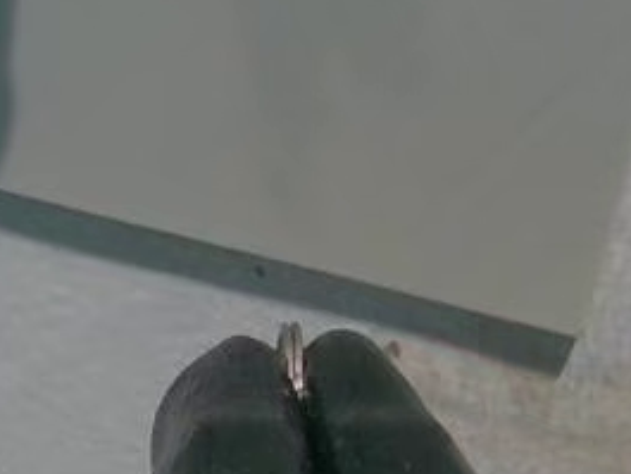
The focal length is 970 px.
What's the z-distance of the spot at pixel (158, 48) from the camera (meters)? 0.206 m
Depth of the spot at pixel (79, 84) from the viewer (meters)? 0.217 m
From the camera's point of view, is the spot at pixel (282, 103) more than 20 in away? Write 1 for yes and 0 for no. 0
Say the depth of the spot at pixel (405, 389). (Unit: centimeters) 8.7 cm
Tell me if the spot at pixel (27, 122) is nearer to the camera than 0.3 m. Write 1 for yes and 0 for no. 1
